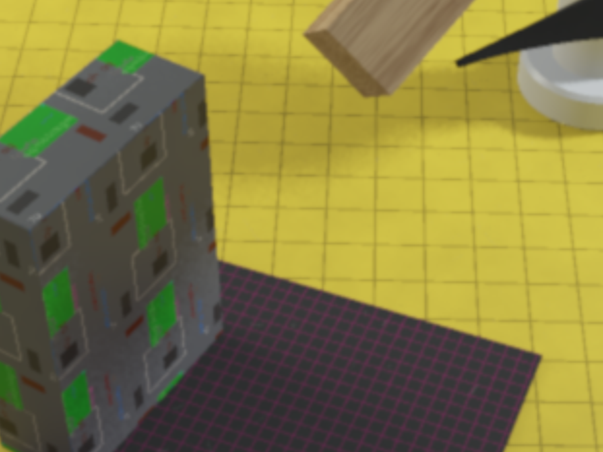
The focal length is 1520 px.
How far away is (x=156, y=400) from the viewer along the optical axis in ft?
3.323

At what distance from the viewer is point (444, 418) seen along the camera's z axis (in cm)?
100.4

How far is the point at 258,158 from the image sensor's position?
1.198 metres

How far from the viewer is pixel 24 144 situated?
2.821ft

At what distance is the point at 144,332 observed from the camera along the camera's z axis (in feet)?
3.157
